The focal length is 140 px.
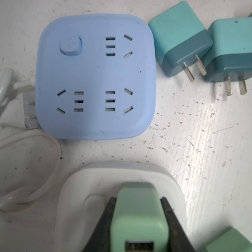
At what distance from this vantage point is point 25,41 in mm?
157

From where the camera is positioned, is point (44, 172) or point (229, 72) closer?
point (229, 72)

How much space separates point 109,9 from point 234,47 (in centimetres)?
12.6

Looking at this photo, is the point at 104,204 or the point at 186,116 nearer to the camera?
the point at 104,204

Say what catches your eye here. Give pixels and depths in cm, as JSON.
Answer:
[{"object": "blue socket cube", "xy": [94, 76], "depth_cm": 11.5}, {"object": "teal plug", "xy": [179, 36], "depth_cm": 11.3}, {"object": "white socket cube", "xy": [122, 181], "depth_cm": 10.8}]

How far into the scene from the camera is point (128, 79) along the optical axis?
11.2 cm

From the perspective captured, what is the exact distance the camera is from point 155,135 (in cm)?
13.7

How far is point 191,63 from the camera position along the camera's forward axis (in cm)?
12.8

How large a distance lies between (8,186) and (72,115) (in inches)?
4.00

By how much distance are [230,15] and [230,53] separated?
6.2 cm

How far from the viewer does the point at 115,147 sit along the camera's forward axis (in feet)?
0.46

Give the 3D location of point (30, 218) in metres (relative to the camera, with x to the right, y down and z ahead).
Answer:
(-0.091, 0.083, 0.146)

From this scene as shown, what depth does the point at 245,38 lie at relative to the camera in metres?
0.11

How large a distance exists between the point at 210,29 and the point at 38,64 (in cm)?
14.8

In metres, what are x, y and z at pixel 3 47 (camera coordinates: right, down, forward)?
(-0.128, -0.077, 0.159)

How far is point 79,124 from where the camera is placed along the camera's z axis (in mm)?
114

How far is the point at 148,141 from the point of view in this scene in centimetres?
13.8

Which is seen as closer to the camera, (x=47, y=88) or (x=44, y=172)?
(x=47, y=88)
